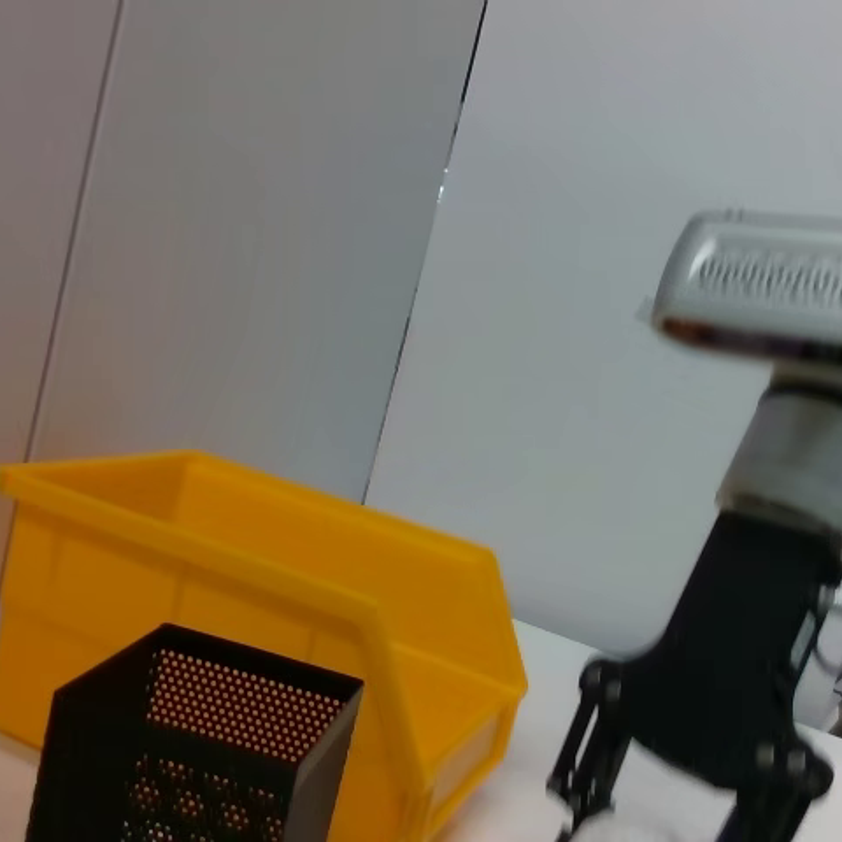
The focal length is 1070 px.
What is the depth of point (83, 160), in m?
0.499
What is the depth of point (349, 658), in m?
0.409
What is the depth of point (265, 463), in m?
0.735
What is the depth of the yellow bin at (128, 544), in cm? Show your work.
Physical span: about 23.8 cm
Opposite edges: (8, 564), (511, 724)
Apparent span = sqrt((511 - 8)^2 + (724 - 564)^2) = 528 px
Distance = focal length * physical span / apparent span = 1070 * 23.8 / 528 = 48.2 cm
